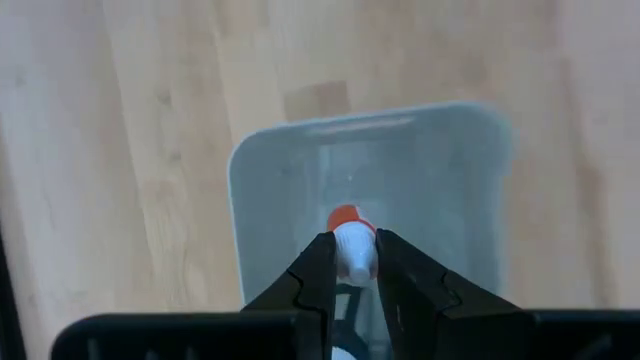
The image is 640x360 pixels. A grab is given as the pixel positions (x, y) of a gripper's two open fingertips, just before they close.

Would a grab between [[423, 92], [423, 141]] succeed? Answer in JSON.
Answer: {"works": true}

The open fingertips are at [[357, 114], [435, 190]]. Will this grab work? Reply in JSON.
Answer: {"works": false, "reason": "slips"}

